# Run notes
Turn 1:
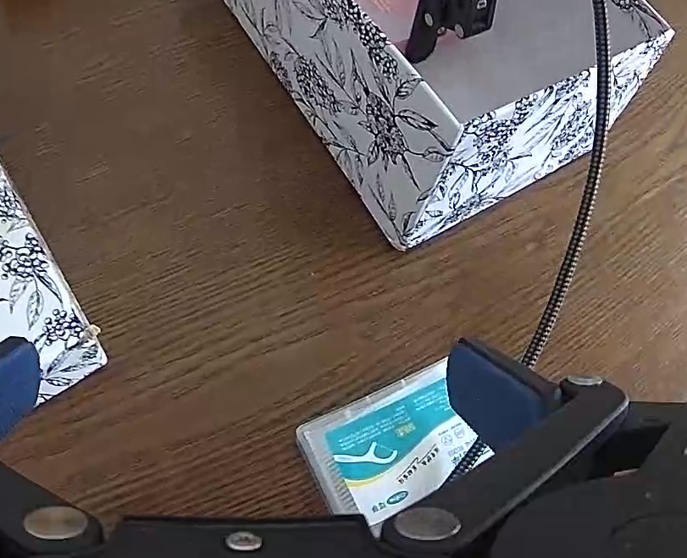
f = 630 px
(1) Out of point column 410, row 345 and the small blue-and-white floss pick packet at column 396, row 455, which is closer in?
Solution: the small blue-and-white floss pick packet at column 396, row 455
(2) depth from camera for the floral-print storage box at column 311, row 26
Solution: 27.8 cm
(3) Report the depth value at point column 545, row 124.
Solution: 26.2 cm
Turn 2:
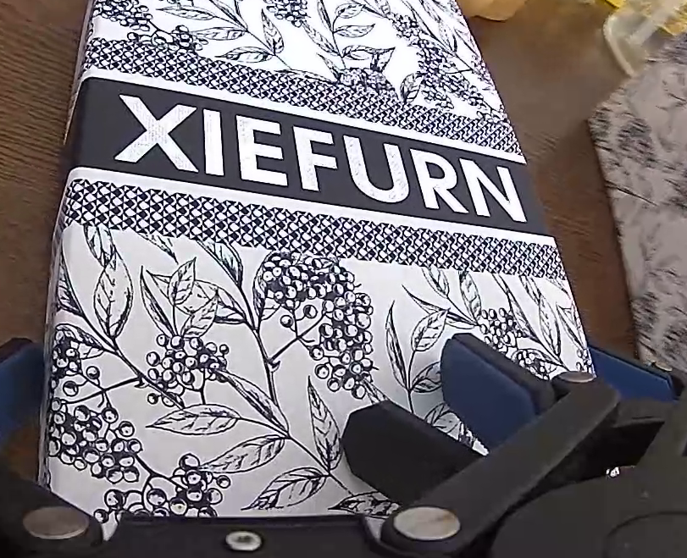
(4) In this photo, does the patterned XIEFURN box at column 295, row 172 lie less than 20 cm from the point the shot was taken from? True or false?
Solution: true
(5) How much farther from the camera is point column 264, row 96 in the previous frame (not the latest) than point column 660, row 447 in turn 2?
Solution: 25.4 cm
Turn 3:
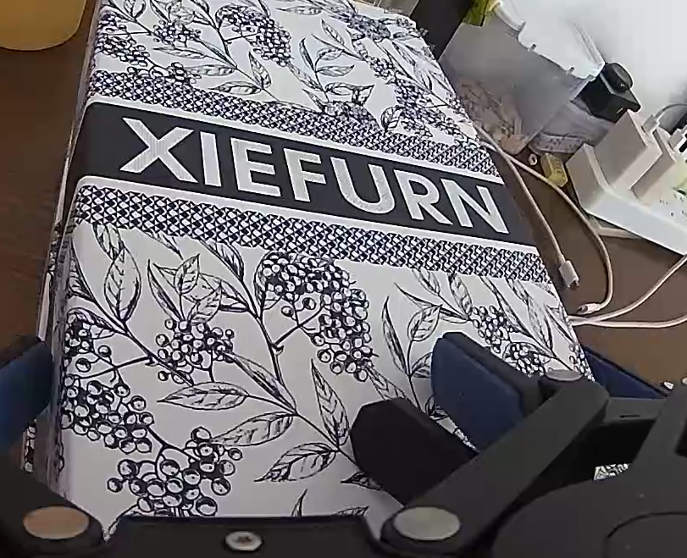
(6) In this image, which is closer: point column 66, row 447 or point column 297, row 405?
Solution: point column 66, row 447
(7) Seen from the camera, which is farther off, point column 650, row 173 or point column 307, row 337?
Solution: point column 650, row 173
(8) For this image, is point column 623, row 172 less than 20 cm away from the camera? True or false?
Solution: false
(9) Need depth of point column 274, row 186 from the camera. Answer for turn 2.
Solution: 16.0 cm
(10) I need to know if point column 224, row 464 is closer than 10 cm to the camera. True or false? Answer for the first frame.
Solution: false
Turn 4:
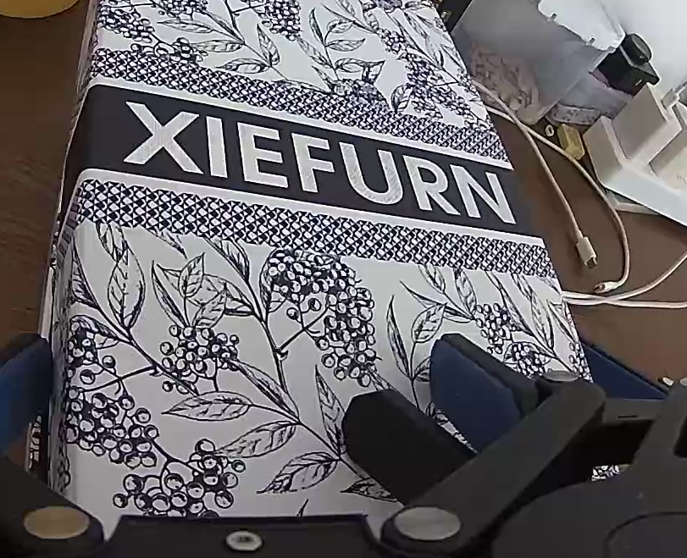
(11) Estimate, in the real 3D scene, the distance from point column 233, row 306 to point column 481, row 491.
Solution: 8.4 cm
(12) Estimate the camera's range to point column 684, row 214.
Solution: 55.4 cm
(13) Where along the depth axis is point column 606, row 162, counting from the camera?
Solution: 53.1 cm
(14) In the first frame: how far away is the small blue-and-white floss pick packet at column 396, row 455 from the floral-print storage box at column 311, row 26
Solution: 19.4 cm
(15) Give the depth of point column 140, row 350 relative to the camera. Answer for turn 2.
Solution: 12.5 cm
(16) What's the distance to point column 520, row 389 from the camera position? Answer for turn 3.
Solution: 11.2 cm
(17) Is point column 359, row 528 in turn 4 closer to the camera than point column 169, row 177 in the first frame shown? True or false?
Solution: true
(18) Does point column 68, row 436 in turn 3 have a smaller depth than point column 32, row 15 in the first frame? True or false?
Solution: true
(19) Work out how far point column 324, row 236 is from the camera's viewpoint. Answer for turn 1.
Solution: 30.4 cm
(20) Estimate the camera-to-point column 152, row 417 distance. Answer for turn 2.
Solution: 12.0 cm
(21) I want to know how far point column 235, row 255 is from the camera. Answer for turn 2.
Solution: 14.6 cm
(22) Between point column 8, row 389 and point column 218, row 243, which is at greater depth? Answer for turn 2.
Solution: point column 218, row 243
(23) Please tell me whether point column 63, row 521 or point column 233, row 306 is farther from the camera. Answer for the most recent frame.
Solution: point column 233, row 306
